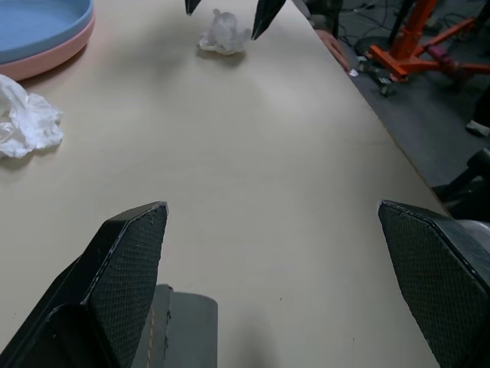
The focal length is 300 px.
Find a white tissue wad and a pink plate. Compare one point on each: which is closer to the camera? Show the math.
White tissue wad: pixel (223, 38), depth ≈ 29.5 cm
Pink plate: pixel (21, 69), depth ≈ 23.6 cm
Depths: 23.6 < 29.5
Answer: pink plate
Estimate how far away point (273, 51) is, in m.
0.312
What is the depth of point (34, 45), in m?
0.234
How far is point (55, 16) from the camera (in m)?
0.320
